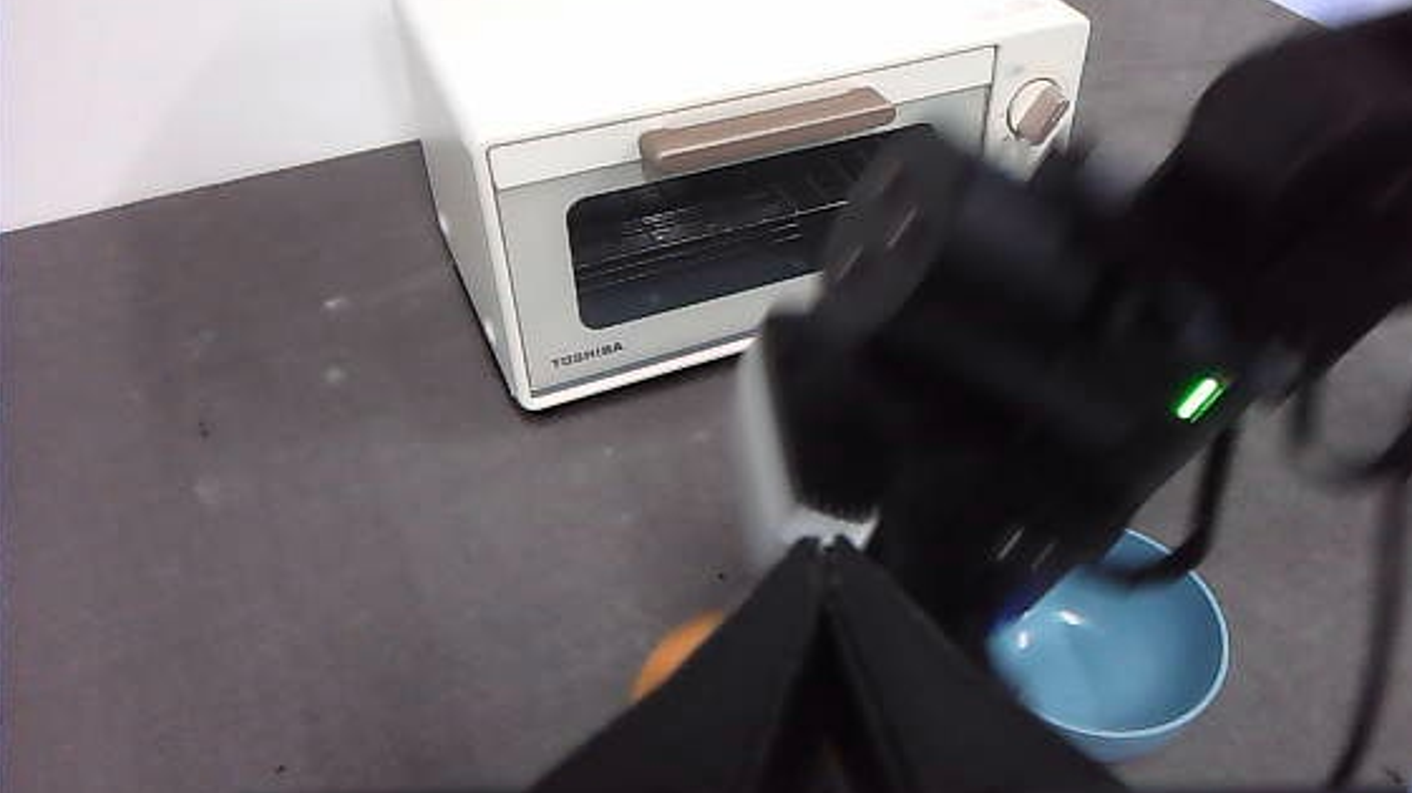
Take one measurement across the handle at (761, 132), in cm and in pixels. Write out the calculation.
Physical size ≈ 13.4 cm
Edge pixels: (643, 156), (893, 106)
Apparent size = √((893 − 643)² + (156 − 106)²) = 255 px
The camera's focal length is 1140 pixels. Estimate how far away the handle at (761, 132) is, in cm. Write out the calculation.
Depth = focal length × physical size / apparent size = 1140 × 13.4 / 255 = 59.9 cm
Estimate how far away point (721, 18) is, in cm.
64.5
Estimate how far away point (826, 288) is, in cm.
30.2
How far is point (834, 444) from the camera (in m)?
0.293
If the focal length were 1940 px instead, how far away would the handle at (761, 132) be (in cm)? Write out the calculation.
Depth = focal length × physical size / apparent size = 1940 × 13.4 / 255 = 101.9 cm
